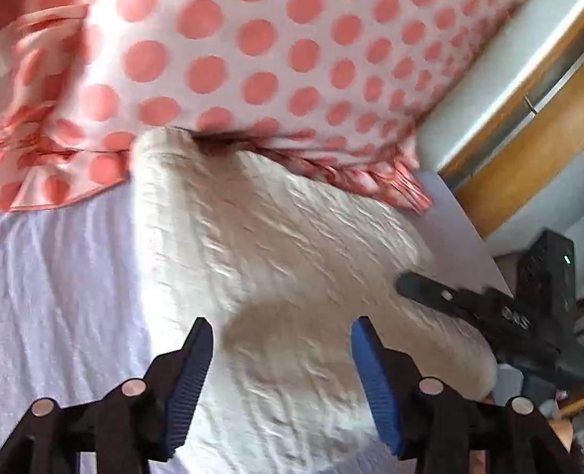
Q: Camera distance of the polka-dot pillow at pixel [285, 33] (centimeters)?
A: About 19.7 cm from the camera.
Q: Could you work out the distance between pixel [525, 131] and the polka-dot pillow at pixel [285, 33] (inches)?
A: About 61.6 in, straight-line.
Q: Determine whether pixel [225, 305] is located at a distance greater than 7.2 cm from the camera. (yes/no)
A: Yes
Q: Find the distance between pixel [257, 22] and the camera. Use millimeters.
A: About 182 mm.
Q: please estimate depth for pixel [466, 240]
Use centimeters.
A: Roughly 48.7 cm from the viewpoint.
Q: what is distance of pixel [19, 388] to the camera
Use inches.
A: It's 4.1 in away.
